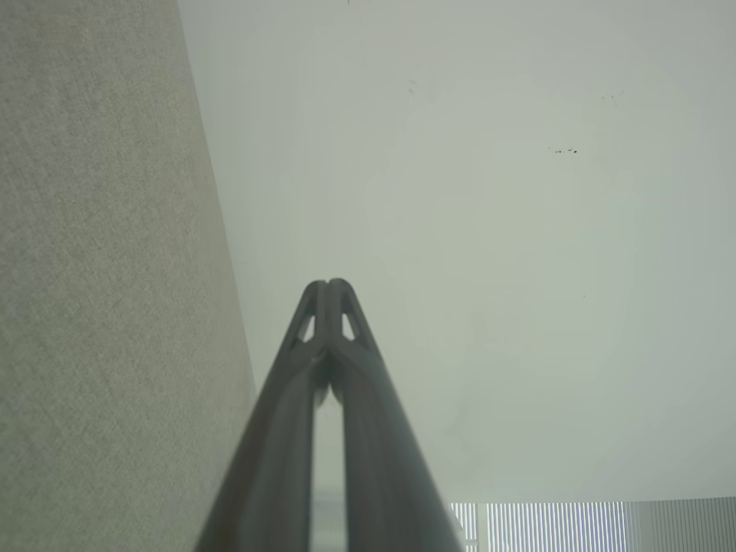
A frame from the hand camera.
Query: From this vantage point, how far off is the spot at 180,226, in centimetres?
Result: Estimated at 29.4 cm.
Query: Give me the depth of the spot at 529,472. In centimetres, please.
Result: The spot at 529,472 sits about 101.7 cm away.
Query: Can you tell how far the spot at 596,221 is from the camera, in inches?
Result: About 27.0 in.
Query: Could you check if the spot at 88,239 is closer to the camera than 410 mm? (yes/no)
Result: Yes.
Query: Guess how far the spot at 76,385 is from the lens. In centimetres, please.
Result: The depth is 17.8 cm.
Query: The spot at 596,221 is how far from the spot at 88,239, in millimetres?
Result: 751 mm
